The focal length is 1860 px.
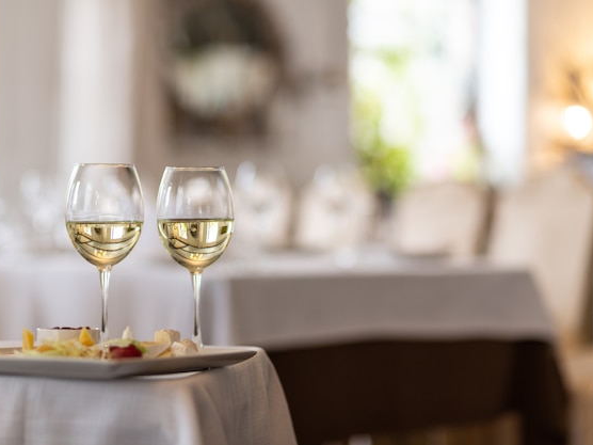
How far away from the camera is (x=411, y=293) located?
15.3ft

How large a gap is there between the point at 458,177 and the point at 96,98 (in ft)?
12.3

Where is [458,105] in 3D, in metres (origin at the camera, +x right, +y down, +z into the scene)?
(1.27, -0.92, 14.59)

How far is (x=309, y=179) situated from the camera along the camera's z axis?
1337 centimetres

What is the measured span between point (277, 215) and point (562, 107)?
420cm

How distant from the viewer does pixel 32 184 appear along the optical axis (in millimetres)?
6010

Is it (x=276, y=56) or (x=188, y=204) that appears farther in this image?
(x=276, y=56)

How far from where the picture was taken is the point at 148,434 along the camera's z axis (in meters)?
1.63

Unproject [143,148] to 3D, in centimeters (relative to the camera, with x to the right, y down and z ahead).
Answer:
(-103, -50, 1257)

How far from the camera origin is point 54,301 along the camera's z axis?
14.9 feet

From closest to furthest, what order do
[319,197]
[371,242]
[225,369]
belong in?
[225,369], [319,197], [371,242]

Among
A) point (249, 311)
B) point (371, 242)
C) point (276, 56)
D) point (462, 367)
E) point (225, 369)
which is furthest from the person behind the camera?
point (276, 56)

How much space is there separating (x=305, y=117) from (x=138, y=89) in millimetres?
1847

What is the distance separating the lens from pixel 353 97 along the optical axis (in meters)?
13.8

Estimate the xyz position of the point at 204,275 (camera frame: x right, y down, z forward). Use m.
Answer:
(-0.21, 0.12, 4.16)

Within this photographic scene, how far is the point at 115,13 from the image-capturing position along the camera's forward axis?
11861 millimetres

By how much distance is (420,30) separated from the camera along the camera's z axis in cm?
1486

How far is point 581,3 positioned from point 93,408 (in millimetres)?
12369

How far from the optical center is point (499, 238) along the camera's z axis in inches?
260

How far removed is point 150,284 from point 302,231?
17.7 ft

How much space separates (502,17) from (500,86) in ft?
1.75

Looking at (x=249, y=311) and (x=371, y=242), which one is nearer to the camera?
(x=249, y=311)

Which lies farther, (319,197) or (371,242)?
(371,242)
